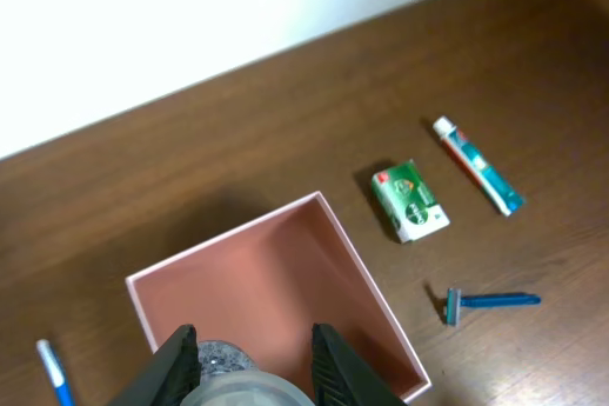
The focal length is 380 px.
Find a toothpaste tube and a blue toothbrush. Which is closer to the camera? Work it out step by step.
Toothpaste tube: at (508, 201), depth ~ 46.9 cm
Blue toothbrush: at (48, 355), depth ~ 37.0 cm
Compare the depths: 37.0 < 46.9
Closer to the camera: blue toothbrush
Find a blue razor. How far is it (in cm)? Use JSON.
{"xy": [500, 300], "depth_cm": 42.6}
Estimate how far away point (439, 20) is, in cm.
58.3
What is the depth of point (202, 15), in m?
0.42
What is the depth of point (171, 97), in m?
0.50
